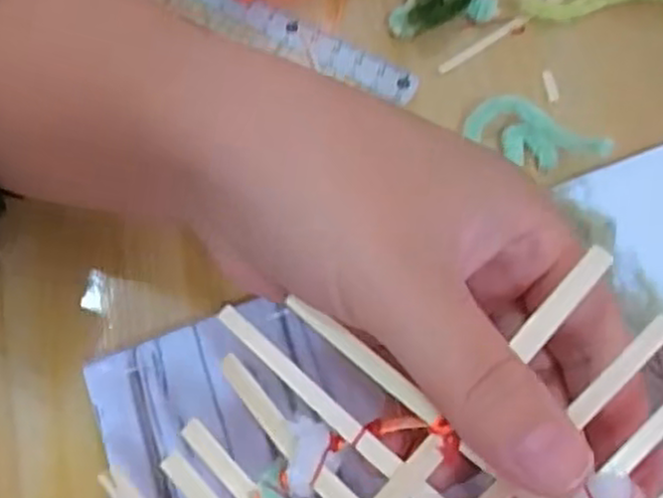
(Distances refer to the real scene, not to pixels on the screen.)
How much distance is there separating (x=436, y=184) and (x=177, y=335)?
0.110m

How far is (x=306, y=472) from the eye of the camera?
17.0 centimetres

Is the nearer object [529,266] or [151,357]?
[529,266]

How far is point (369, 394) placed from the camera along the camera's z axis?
0.173 metres

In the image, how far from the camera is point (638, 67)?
280mm

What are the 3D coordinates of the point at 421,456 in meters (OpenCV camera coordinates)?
(0.021, 0.047, 0.166)

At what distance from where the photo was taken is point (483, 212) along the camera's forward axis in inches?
6.57

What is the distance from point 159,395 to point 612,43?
215 mm

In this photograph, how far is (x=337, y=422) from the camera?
172 millimetres

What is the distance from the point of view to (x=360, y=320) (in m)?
0.159

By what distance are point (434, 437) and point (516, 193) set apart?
0.060 m

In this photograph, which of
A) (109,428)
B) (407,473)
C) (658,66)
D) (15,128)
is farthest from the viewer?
(658,66)

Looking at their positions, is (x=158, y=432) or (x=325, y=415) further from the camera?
(x=158, y=432)

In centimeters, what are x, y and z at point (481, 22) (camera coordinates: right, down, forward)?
(6.0, -9.0, 28.6)

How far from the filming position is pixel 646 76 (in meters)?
0.279

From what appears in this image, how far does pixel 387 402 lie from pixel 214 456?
0.156 ft

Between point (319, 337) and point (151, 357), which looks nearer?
point (319, 337)

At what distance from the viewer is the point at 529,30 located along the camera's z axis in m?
0.287

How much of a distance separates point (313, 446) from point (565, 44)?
196 millimetres

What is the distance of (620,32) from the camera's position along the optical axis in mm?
285

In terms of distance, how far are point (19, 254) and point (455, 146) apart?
0.504 ft

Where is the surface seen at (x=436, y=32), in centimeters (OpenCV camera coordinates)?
(4.2, -8.6, 28.4)

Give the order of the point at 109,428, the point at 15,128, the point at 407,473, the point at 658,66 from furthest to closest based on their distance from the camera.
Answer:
the point at 658,66
the point at 109,428
the point at 15,128
the point at 407,473
